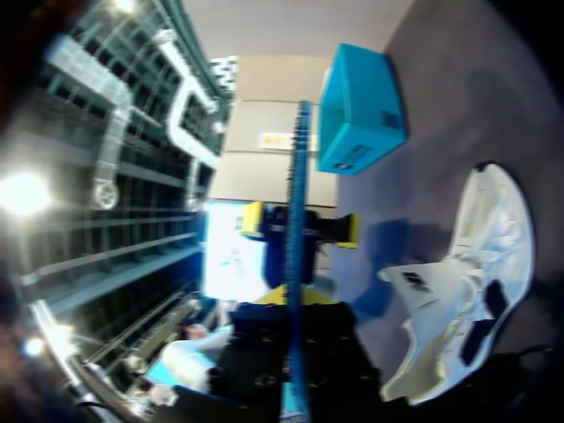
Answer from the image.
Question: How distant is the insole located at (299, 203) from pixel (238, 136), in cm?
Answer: Approx. 239.9 cm.

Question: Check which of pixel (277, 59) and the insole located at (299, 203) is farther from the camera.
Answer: Pixel (277, 59).

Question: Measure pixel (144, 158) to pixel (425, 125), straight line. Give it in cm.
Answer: Approx. 586.3 cm.

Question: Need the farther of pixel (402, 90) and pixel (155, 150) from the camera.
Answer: Pixel (155, 150).

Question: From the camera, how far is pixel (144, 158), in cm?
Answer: Approx. 375.4 cm.

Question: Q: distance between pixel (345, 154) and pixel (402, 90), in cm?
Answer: Approx. 23.9 cm.

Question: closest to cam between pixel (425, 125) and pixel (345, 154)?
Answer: Pixel (425, 125).

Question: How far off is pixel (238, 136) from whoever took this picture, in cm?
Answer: Approx. 213.6 cm.

